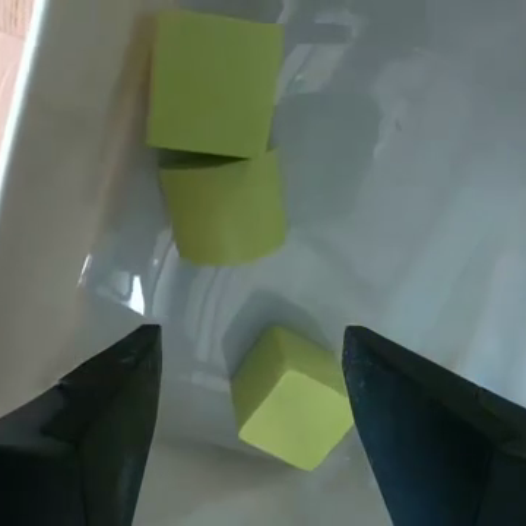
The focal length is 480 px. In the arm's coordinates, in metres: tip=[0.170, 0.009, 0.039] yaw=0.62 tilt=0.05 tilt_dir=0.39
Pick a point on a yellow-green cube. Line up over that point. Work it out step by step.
Yellow-green cube: at (216, 51)
Going straight down, the gripper lands at: (240, 265)
Error right in the image ≈ -0.009 m
Error up in the image ≈ 0.064 m
Image right, in the arm's axes = (cos(yaw), sin(yaw)) = (cos(0.62), sin(0.62)) = (0.814, 0.581)
Image up, in the arm's axes = (-sin(yaw), cos(yaw)) = (-0.581, 0.814)
Move = error right * image right + error up * image up = -0.009 * (0.814, 0.581) + 0.064 * (-0.581, 0.814) = (-0.045, 0.047) m
Target = tip + move = (0.170, 0.009) + (-0.045, 0.047) = (0.125, 0.056) m
Length of the move = sqrt((-0.045)^2 + 0.047^2) = 0.065 m
Lined up already (within 0.02 m)? 0.065 >= 0.02, so no
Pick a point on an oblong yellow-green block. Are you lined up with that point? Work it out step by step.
Oblong yellow-green block: at (222, 195)
Going straight down, the gripper lands at: (240, 265)
Error right in the image ≈ -0.007 m
Error up in the image ≈ 0.030 m
Image right, in the arm's axes = (cos(yaw), sin(yaw)) = (cos(0.62), sin(0.62)) = (0.814, 0.581)
Image up, in the arm's axes = (-sin(yaw), cos(yaw)) = (-0.581, 0.814)
Move = error right * image right + error up * image up = -0.007 * (0.814, 0.581) + 0.030 * (-0.581, 0.814) = (-0.023, 0.020) m
Target = tip + move = (0.170, 0.009) + (-0.023, 0.020) = (0.147, 0.029) m
Length of the move = sqrt((-0.023)^2 + 0.020^2) = 0.030 m
Lined up (within 0.02 m)? 0.030 >= 0.02, so no
